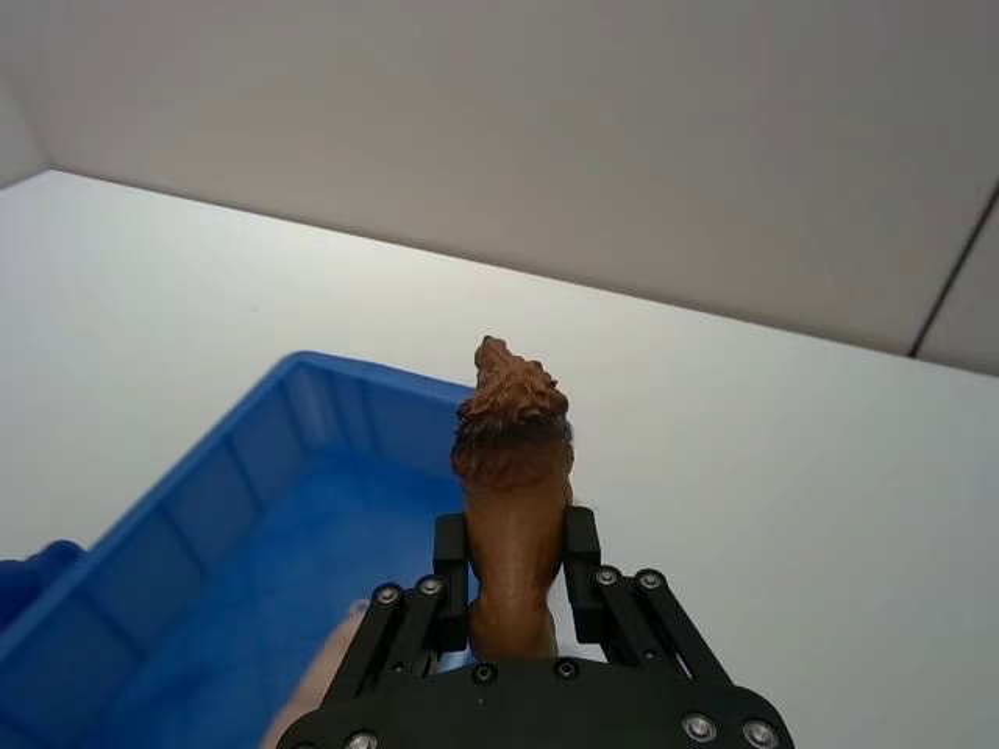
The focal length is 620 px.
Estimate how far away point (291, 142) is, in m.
0.590
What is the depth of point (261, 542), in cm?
34.7
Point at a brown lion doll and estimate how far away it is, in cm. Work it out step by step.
Location: (514, 470)
Endpoints: (464, 497), (572, 497)
Span in the image = 572 - 464 = 108 px
Actual span ≈ 2.9 cm
Depth = focal length · actual span / span in the image = 620 · 2.9 / 108 = 16.6 cm
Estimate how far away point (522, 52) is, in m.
0.442
